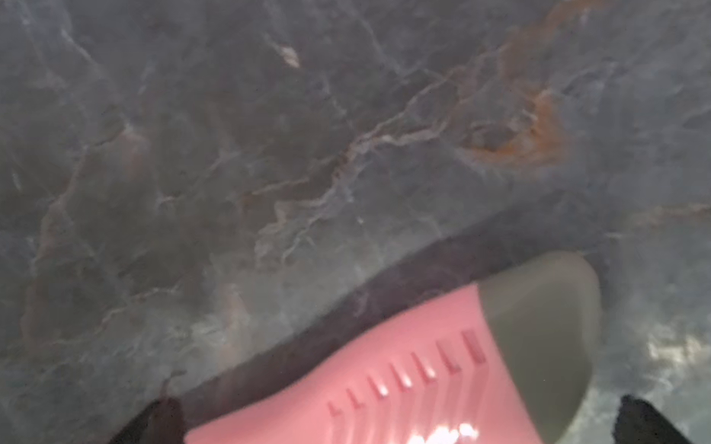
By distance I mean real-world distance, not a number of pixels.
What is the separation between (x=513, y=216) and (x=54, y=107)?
0.314 feet

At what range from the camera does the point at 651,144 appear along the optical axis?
88 mm

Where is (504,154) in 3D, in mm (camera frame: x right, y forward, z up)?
(28, 94, 12)

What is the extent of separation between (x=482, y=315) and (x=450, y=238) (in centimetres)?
1.5

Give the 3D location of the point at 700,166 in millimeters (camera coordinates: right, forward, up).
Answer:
(62, 87, 9)

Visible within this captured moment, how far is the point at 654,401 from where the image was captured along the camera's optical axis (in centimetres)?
10.5

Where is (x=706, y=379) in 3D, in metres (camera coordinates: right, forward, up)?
(0.069, 0.101, -0.028)

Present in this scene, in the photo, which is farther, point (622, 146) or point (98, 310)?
point (98, 310)

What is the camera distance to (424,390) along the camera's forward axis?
9.7 cm

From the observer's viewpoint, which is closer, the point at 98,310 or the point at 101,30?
the point at 101,30

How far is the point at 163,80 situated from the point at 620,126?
8.8cm

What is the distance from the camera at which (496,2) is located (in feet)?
0.279

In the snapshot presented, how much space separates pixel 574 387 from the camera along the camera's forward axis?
3.69 inches

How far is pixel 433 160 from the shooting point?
0.317ft

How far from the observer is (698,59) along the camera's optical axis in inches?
3.21

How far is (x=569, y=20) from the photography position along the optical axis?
0.274ft

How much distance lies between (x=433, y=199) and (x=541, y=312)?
0.027 meters

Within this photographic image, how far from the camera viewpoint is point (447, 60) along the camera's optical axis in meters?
0.090

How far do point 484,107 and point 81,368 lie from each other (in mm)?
108
